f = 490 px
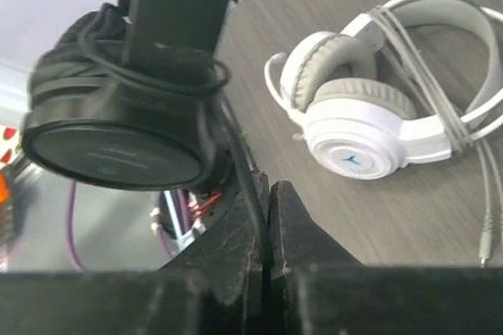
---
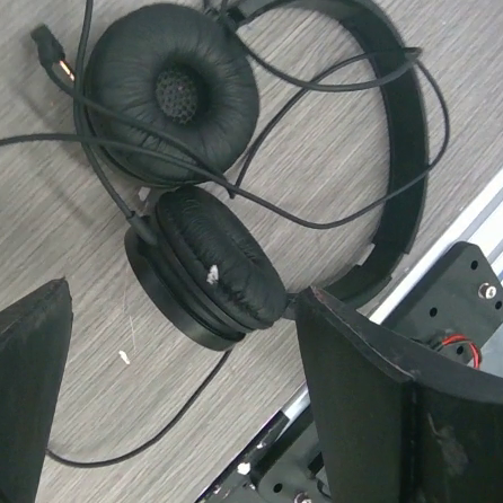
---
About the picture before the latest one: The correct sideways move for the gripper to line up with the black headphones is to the left.
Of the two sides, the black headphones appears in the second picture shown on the left.
